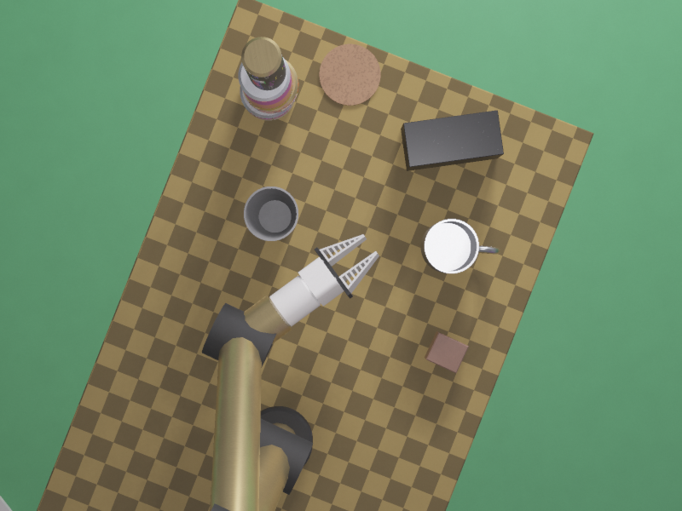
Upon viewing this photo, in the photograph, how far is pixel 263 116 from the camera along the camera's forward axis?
1.912 m

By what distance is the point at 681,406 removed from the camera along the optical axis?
2.616 meters

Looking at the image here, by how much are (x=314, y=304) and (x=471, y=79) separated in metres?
0.964

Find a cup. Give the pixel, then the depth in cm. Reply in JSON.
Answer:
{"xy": [271, 213], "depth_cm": 194.0}

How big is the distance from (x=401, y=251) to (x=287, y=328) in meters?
0.238

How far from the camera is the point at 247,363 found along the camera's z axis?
1765 mm

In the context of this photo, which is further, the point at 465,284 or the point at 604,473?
the point at 604,473

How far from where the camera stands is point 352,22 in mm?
2623

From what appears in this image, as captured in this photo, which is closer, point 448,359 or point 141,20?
point 448,359

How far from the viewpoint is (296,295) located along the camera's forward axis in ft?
5.952

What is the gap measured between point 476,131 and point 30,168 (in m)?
1.143

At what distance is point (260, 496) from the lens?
162.0cm

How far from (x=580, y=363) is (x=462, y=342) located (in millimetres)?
748

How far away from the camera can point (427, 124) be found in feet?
6.108

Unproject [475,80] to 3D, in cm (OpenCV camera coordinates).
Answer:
(28.2, -36.7, 262.1)

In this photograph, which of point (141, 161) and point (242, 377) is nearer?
point (242, 377)

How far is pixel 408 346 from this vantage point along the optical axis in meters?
1.943

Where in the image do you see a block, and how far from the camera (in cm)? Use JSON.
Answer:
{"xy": [446, 352], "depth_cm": 189.8}

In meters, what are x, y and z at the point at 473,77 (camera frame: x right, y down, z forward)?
(0.278, -0.373, 2.621)
